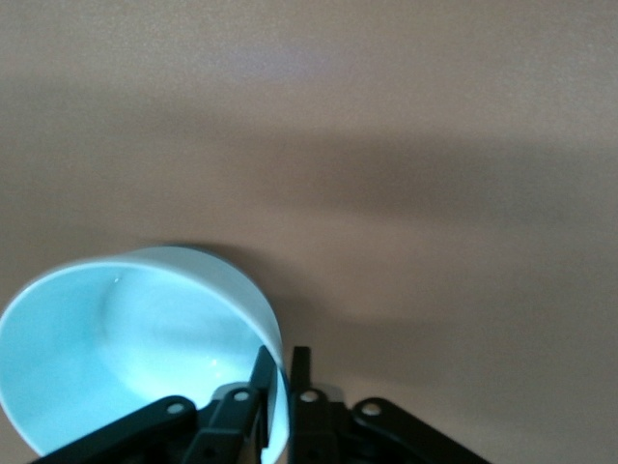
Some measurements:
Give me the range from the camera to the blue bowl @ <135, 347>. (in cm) About 18.7 cm
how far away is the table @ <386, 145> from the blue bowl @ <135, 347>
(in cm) About 15.5 cm
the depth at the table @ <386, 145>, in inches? About 6.1 in
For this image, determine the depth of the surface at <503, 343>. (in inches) About 7.1 in
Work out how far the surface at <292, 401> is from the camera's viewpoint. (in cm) About 11.7 cm
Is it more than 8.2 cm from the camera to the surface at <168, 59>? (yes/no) Yes
